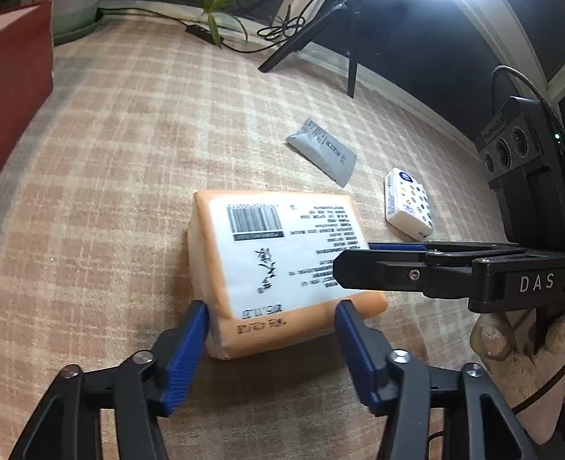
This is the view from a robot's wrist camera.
[request] Give me the depth of pixel (250, 290). In centimeters, please. Number only.
[reply] 11.7
[request] Give me the depth of pixel (250, 444). In centimeters, please. Number only.
[reply] 11.4
[request] Give me the depth of pixel (452, 97). In centimeters, please. Number only.
[reply] 58.8
[request] Give me the depth of pixel (362, 418). In centimeters, please. Number only.
[reply] 14.8
[request] Give me the depth of pixel (70, 275). In centimeters, please. Number only.
[reply] 11.6
[request] Give me the depth of pixel (404, 115). In centimeters, please. Number only.
[reply] 50.6
